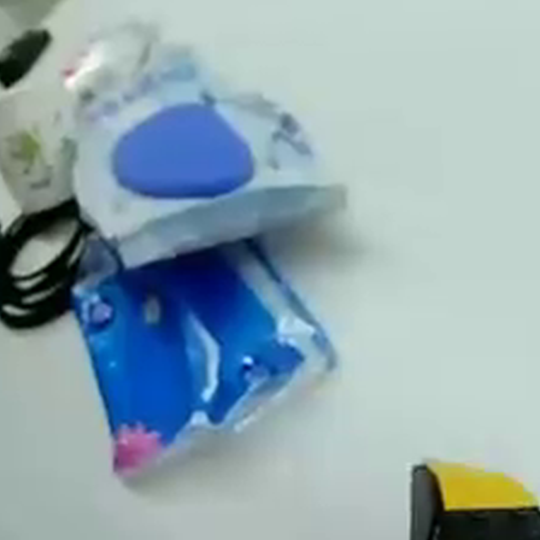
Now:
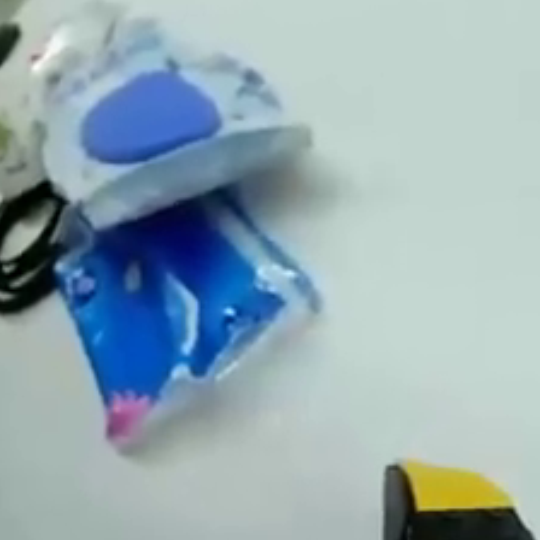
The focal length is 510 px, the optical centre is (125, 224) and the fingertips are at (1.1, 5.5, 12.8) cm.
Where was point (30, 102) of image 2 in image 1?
[61, 119]
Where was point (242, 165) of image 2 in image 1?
[275, 218]
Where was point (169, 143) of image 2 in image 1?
[203, 184]
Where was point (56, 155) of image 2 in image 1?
[86, 179]
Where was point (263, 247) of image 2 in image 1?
[285, 297]
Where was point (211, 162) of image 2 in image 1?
[246, 212]
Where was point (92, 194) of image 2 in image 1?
[130, 232]
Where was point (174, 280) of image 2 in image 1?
[196, 322]
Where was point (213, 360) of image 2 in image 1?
[230, 408]
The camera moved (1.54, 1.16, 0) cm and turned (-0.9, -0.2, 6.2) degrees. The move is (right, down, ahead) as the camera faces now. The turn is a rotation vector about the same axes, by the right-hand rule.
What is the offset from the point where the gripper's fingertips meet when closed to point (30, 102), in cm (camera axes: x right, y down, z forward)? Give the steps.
Same point in image 1: (61, 119)
Lens distortion: too large to triangulate
Estimated depth ~ 34.0 cm
Right of the camera ~ -6.5 cm
Down from the camera ~ -8.4 cm
From the fingertips = (right, down, depth) - fingertips = (-6.5, -8.4, 34.0) - (1.1, 5.5, 12.8) = (-7.6, -13.9, 21.2) cm
If I closed now, would that point be between the fingertips? no
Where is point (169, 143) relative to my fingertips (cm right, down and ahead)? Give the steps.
Same point in image 1: (203, 184)
Lens distortion: small
Without the rotation = (203, 184) rotated by (0.9, 0.2, -6.2) degrees = (200, 168)
Shift in x = 200 - 169 = 31 px
Pixels from centre = 200 - 125 = 75 px
Depth = (focal length * move right - pixels from centre * move ahead) / shift = (510 * 1.54 - 75 * 0) / 31 = (785.4 - 0) / 31 = 785.4 / 31 = 25.3 cm
Right of the camera = (x - centre x) * depth / focal length = (169 - 125) * 25.3 / 510 = 2.2 cm
Down from the camera = (y - centre y) * depth / focal length = (143 - 224) * 25.3 / 510 = -4.0 cm
From the fingertips = (right, down, depth) - fingertips = (2.2, -4.0, 25.3) - (1.1, 5.5, 12.8) = (1.1, -9.5, 12.5) cm
If I closed now, would that point be between the fingertips? no
